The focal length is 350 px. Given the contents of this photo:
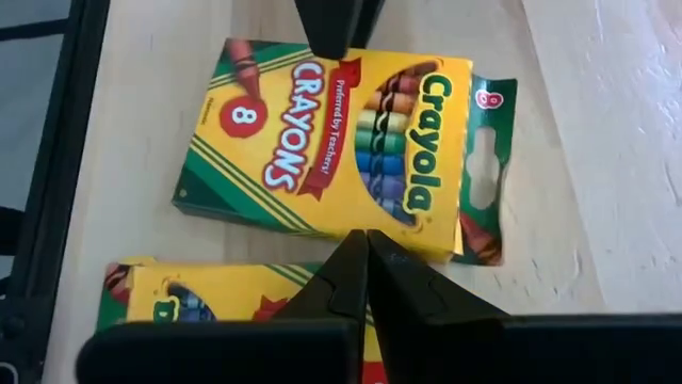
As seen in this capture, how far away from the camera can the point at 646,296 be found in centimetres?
10.7

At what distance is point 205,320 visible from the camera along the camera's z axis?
0.107 m

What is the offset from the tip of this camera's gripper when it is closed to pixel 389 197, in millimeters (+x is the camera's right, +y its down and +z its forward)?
(6, -17, 1)

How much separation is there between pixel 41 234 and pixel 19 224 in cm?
1.1

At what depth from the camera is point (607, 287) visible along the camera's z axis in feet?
0.356

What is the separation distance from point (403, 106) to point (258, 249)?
0.070m

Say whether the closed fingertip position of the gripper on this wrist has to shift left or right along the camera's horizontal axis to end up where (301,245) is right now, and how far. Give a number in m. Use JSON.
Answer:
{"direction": "left", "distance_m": 0.023}

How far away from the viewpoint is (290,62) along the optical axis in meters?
0.128

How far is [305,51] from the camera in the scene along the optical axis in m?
0.129

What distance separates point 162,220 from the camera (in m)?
0.129

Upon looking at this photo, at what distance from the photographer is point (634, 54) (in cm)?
12.8

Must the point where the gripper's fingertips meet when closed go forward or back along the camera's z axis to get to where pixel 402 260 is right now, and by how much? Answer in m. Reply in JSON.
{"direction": "back", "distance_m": 0.026}

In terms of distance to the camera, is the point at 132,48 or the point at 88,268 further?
the point at 132,48

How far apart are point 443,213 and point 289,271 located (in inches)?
2.02

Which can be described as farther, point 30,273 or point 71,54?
point 71,54

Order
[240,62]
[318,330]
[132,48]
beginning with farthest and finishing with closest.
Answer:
1. [132,48]
2. [240,62]
3. [318,330]

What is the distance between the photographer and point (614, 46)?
130mm

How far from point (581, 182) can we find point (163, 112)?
15.9cm

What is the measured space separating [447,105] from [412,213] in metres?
0.040

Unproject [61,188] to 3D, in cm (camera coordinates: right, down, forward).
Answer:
(-11.0, -0.2, 13.6)

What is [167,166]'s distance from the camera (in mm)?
136

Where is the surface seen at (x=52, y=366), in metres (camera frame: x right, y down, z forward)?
(-0.098, 0.060, 0.118)

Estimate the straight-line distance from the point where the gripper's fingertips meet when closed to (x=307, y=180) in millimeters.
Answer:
31

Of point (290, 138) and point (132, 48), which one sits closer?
point (290, 138)

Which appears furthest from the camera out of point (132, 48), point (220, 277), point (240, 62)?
point (132, 48)

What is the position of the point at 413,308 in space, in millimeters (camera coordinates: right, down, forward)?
(14, 22, 64)

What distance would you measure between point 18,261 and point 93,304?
0.036 meters
